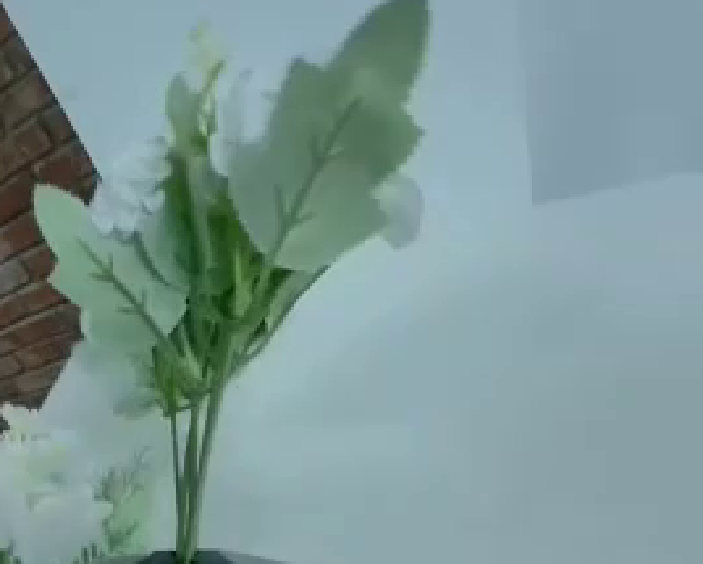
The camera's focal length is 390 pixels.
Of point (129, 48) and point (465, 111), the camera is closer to point (129, 48).
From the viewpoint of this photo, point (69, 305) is 59.1cm away.
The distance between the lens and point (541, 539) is 18.1cm.
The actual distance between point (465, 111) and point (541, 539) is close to 34.6cm.
